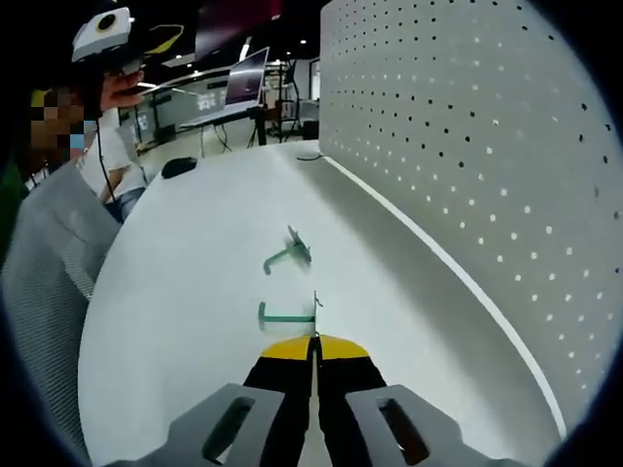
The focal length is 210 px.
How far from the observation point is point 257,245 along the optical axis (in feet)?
0.691

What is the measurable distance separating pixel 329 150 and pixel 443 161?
0.904ft

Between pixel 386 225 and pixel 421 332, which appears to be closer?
pixel 421 332

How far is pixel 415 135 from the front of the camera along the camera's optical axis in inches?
7.34

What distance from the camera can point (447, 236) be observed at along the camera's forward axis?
18.4 cm

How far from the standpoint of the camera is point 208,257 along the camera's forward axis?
0.195m

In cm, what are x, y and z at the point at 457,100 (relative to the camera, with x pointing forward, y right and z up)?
(11.9, 12.8, 12.7)

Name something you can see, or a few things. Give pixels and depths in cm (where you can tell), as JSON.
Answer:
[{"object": "green hook", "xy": [288, 318], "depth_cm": 14.7}, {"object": "grey mesh chair", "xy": [39, 282]}, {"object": "open laptop", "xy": [243, 83], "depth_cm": 61.2}, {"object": "white table", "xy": [185, 292], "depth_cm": 15.9}, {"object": "black mouse", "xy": [178, 167], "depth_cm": 39.5}, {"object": "white pegboard mounting plate", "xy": [467, 146], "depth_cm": 13.0}]

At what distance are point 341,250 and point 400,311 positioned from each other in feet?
0.281

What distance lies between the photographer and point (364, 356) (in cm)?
7.8

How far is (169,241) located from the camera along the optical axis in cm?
21.3

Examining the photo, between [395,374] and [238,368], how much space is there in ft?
0.352

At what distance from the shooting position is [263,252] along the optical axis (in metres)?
0.203

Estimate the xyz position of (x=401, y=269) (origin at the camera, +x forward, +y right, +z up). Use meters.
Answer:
(0.185, 0.084, -0.028)

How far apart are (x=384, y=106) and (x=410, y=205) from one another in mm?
133

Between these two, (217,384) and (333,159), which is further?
(333,159)

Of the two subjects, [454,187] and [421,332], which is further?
[454,187]

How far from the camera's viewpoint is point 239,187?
1.053 feet
